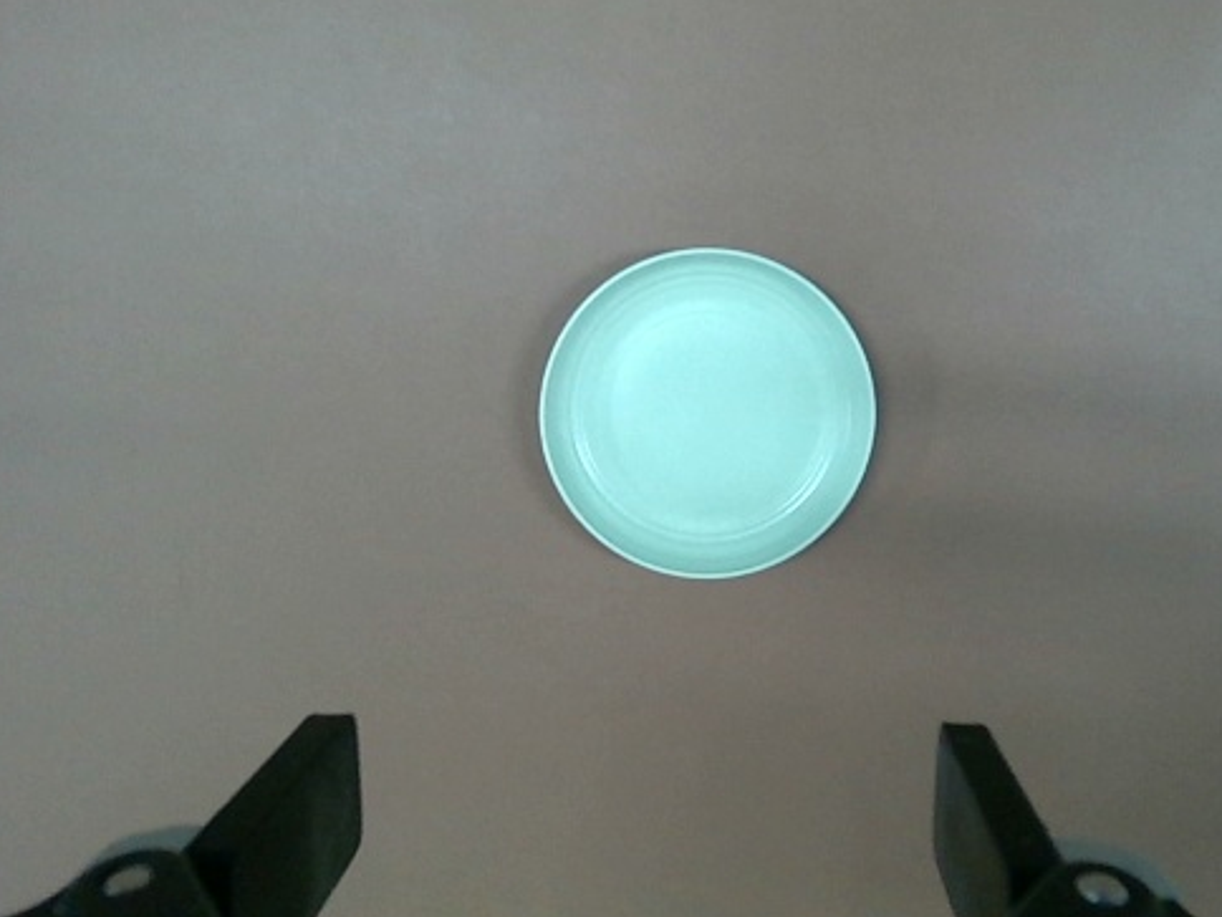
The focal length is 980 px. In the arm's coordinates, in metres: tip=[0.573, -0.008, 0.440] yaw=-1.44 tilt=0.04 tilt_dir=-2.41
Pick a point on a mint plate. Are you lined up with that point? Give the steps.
Mint plate: pixel (710, 415)
Spot straight below the gripper: (679, 415)
Error right in the image ≈ 0.019 m
Error up in the image ≈ 0.000 m
Image right, in the arm's axes = (cos(yaw), sin(yaw)) = (cos(-1.44), sin(-1.44)) = (0.130, -0.991)
Image up, in the arm's axes = (-sin(yaw), cos(yaw)) = (0.991, 0.130)
Move = error right · image right + error up · image up = 0.019 · (0.130, -0.991) + 0.000 · (0.991, 0.130) = (0.002, -0.019) m
New position = tip + move = (0.573, -0.008) + (0.002, -0.019) = (0.575, -0.027) m
Distance to move = √(0.002² + (-0.019)²) = 0.019 m
Lined up (within 0.02 m)? 0.019 < 0.02, so yes
